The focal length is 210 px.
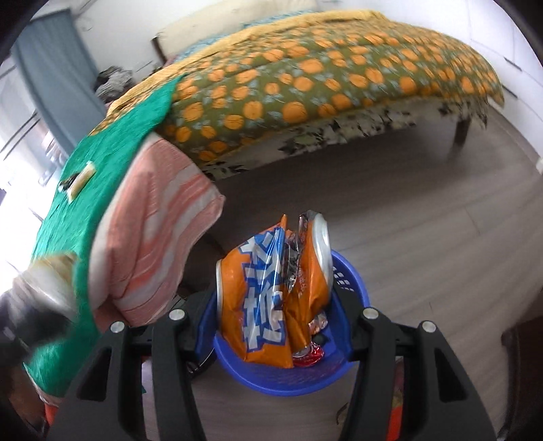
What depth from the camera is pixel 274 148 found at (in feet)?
1.882

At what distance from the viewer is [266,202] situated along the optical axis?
757mm

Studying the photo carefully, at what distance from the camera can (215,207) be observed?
0.511m

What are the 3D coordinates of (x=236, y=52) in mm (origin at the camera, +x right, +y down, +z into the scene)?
(-123, -606, 541)

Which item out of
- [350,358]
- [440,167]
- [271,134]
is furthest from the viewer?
[440,167]

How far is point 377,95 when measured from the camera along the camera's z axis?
1.174 ft

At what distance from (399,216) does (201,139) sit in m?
0.610

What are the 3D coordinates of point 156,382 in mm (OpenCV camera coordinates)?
(-34, 46, 41)

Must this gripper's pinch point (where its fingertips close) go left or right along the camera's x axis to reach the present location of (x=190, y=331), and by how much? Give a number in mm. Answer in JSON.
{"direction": "left", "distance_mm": 33}

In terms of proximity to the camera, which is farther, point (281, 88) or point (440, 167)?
point (440, 167)

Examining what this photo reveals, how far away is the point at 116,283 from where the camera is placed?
19.8 centimetres

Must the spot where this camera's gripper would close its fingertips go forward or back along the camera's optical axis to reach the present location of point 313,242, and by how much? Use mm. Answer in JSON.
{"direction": "back", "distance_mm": 34}

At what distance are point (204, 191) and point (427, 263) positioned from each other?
639 millimetres

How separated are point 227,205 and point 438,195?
0.802m

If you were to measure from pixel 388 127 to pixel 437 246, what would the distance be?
0.399 meters

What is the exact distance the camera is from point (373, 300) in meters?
0.483

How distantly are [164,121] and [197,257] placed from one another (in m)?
0.464

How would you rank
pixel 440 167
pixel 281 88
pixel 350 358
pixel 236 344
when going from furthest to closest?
pixel 440 167 → pixel 281 88 → pixel 236 344 → pixel 350 358

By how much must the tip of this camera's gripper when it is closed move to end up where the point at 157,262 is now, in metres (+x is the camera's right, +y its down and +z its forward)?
(-0.174, 0.022, 0.150)

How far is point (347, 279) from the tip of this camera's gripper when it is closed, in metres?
0.222

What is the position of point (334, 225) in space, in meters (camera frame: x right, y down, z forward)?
(0.194, 0.004, 0.632)

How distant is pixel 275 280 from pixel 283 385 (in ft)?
0.888

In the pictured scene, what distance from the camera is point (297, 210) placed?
2.301 feet

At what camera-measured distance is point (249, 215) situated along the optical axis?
74.9 centimetres

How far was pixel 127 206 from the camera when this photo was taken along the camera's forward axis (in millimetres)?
210

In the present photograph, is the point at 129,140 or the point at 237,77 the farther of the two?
the point at 237,77

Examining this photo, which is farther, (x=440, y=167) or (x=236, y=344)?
(x=440, y=167)
